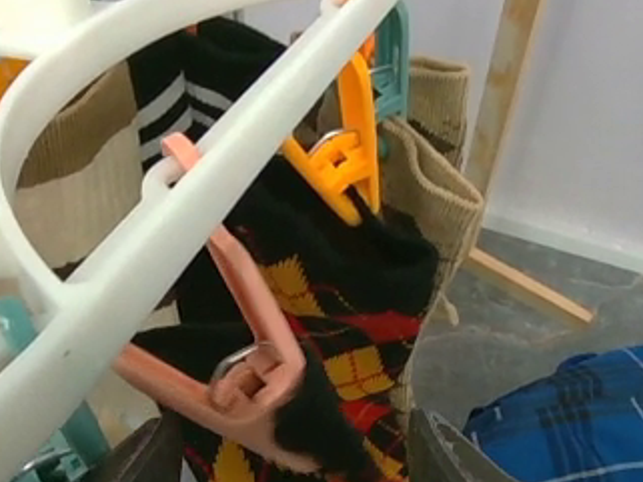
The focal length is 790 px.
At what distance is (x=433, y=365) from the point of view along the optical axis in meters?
0.695

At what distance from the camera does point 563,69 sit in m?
0.666

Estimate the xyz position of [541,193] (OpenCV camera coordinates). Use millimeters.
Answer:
(211, -45, 769)

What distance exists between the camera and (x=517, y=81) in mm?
582

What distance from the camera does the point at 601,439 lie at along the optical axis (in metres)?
0.517

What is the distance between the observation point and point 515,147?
0.741 m

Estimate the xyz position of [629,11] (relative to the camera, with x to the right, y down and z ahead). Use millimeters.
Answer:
(229, -169, 609)

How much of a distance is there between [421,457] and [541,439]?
0.408 m

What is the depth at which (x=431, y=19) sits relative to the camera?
0.677 meters

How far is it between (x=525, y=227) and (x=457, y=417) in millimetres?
223

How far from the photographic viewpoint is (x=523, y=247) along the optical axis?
0.778 m

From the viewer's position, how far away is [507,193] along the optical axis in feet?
2.577

